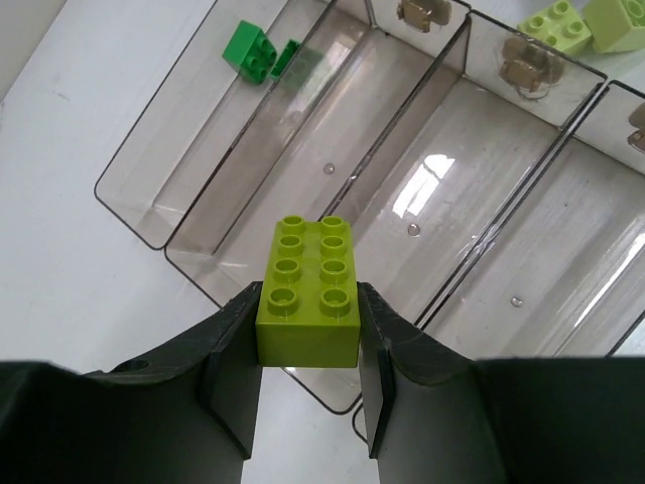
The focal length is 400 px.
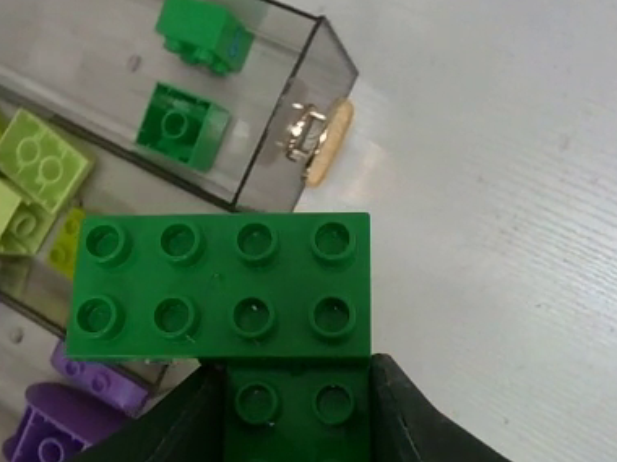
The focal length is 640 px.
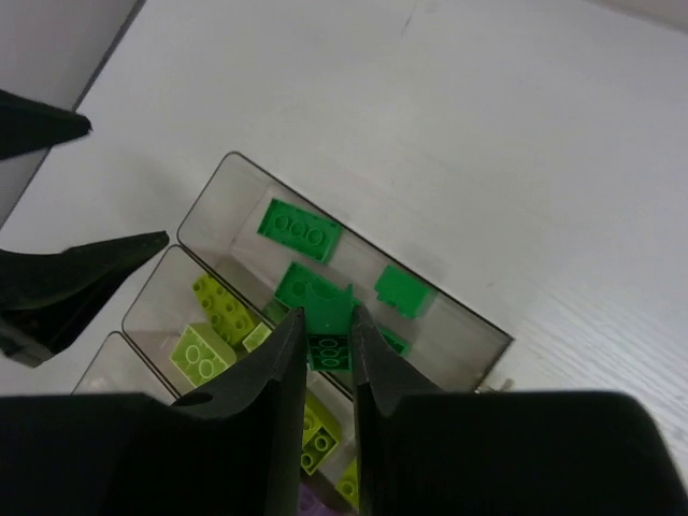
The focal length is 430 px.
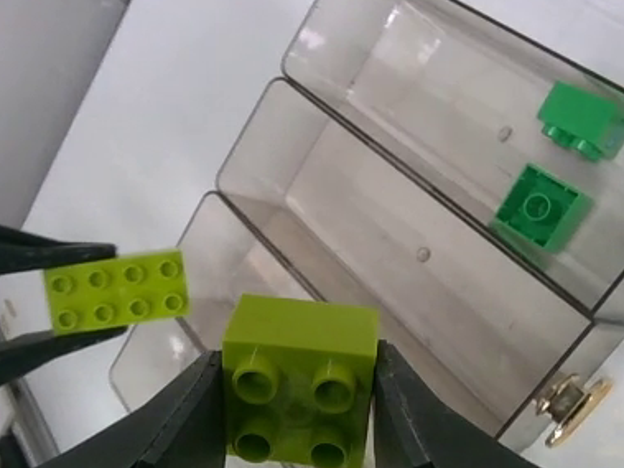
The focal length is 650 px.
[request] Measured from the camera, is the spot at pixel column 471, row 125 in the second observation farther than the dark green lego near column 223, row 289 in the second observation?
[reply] Yep
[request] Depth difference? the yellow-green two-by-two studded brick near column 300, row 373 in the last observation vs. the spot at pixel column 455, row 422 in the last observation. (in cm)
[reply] 3.4 centimeters
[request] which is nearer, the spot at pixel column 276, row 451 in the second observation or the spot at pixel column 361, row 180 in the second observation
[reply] The spot at pixel column 276, row 451 in the second observation
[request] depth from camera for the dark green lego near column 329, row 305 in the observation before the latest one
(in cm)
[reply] 13.8 centimeters
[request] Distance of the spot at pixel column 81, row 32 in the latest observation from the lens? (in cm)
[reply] 68.2 centimeters
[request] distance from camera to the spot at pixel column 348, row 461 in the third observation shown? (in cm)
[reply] 28.9 centimeters
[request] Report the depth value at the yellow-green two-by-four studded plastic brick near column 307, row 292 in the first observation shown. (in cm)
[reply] 12.6 centimeters
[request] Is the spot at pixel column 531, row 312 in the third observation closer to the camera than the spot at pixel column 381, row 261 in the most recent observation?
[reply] Yep
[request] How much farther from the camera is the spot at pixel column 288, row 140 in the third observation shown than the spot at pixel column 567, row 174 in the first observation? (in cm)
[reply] 10.4 centimeters
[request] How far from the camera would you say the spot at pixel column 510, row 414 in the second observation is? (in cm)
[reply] 27.1 centimeters
